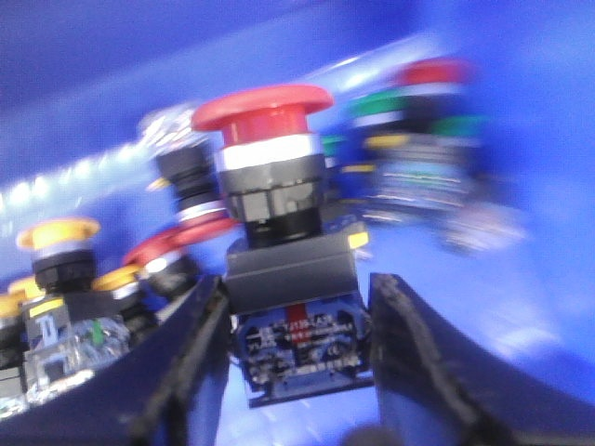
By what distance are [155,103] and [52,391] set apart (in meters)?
0.179

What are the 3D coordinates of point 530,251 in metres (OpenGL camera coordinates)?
(0.134, -0.028, -0.265)

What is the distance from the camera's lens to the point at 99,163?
11.74 inches

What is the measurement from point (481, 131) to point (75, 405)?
0.833 feet

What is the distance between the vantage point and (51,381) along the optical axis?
0.737 ft

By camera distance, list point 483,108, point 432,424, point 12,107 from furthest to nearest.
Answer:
point 12,107 → point 483,108 → point 432,424

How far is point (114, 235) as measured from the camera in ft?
0.961

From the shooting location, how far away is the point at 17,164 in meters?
0.296

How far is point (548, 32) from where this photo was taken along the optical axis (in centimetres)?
18.9

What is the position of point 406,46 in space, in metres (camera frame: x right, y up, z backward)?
(0.072, 0.104, -0.306)

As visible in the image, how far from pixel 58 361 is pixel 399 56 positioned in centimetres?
27.0

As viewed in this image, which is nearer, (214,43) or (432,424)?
(432,424)

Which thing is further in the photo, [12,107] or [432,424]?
[12,107]

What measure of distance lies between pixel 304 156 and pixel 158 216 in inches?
8.18

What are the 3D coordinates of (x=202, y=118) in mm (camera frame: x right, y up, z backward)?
(-23, 20, -108)

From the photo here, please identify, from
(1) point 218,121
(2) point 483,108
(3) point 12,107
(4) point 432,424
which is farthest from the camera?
(3) point 12,107

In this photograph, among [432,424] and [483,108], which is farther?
[483,108]

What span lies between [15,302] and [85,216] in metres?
0.062

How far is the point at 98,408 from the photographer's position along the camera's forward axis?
0.200 ft

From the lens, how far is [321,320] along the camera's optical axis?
0.113m

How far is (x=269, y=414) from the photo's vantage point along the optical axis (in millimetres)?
280

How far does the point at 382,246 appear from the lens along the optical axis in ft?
0.964

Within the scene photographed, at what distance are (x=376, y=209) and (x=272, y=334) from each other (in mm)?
166
